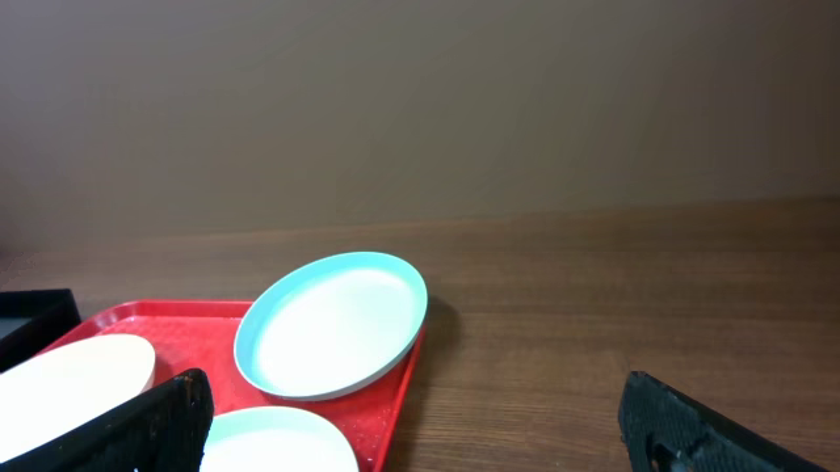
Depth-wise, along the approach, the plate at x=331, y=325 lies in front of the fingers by 26.8 centimetres.
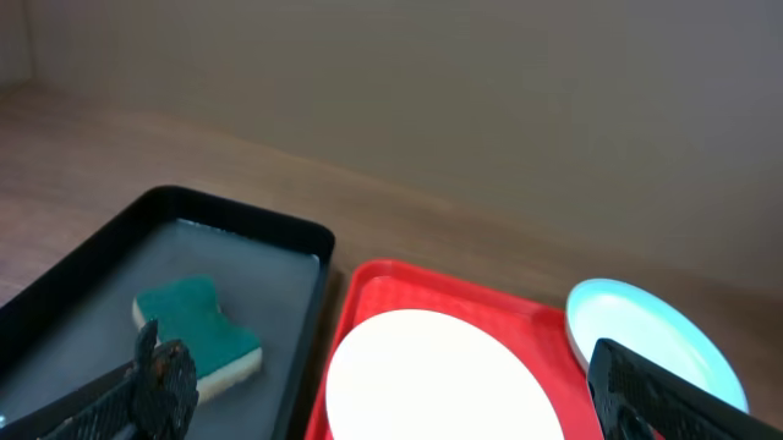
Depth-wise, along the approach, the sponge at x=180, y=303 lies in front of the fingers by 16.2 centimetres.
